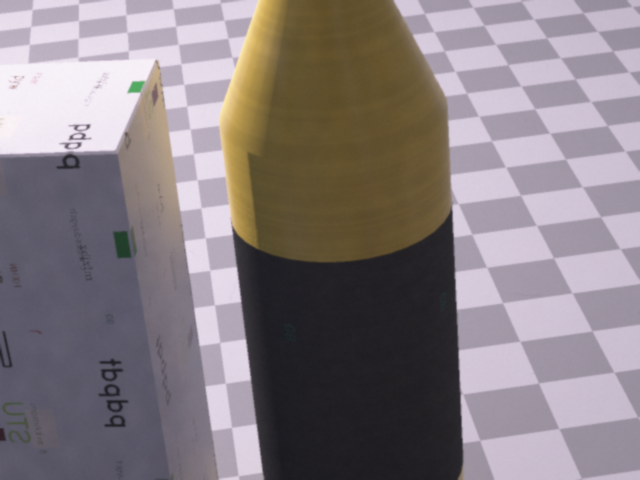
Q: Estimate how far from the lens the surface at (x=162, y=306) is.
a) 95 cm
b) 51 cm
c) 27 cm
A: b
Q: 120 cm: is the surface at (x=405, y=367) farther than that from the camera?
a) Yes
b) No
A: b
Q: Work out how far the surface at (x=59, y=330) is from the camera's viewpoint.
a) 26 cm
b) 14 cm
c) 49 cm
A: c
